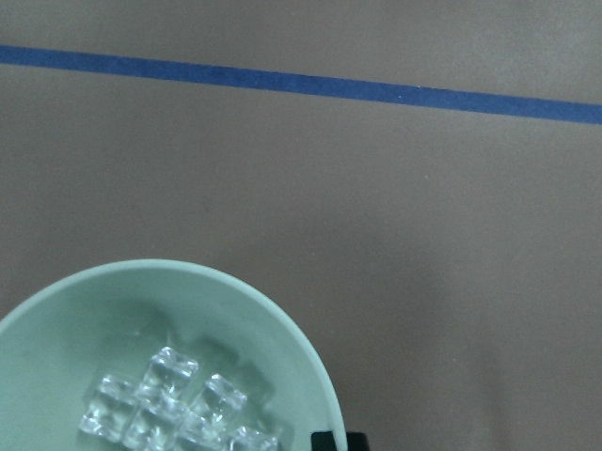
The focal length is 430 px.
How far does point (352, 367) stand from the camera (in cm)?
19.2

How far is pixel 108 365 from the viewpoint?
183mm

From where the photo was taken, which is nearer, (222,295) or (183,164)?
(222,295)

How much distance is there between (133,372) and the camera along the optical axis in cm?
18.4

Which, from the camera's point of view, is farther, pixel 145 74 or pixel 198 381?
pixel 145 74

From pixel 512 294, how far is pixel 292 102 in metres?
0.14

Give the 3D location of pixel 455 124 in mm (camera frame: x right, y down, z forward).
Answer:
(73, -47, 207)

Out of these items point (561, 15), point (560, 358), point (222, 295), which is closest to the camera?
point (222, 295)

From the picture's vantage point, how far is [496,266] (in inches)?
7.72

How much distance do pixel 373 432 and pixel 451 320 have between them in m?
0.06

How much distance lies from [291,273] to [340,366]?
0.05m

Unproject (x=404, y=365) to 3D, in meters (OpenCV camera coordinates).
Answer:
(0.045, 0.063, 0.192)

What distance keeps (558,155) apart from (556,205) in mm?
24

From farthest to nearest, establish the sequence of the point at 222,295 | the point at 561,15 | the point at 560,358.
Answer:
the point at 561,15 > the point at 560,358 > the point at 222,295

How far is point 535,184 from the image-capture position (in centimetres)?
20.1

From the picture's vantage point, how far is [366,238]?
0.658ft

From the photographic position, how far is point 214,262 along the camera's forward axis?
20.2 cm

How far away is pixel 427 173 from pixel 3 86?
0.710ft

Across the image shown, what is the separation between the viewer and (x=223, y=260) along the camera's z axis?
20.2cm

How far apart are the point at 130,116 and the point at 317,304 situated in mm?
130

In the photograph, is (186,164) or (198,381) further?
(186,164)

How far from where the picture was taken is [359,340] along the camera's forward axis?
0.637 ft

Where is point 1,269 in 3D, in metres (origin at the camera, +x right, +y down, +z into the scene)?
(-0.143, 0.022, 0.206)
